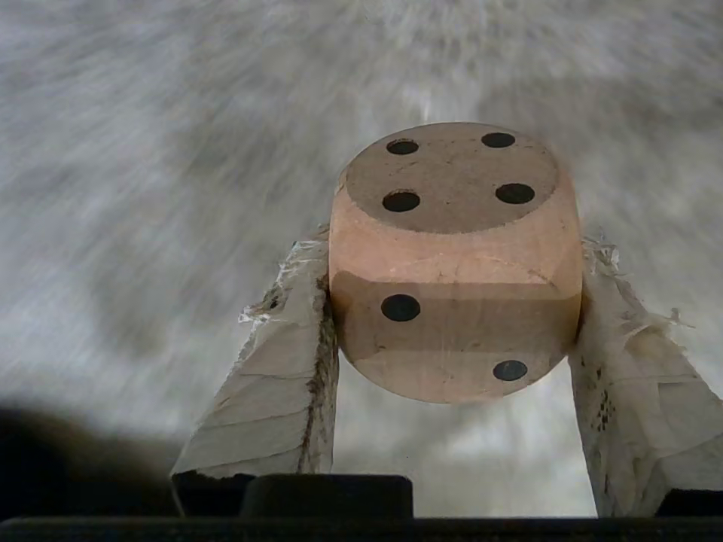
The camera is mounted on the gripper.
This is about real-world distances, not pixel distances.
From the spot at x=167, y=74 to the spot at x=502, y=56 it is 13.0 cm.
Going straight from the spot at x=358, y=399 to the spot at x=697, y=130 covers 23.4 cm.
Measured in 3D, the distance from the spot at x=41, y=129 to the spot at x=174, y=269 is 8.4 cm.
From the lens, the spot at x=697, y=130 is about 18.2 cm away.
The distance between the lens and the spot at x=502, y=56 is 17.8 cm.
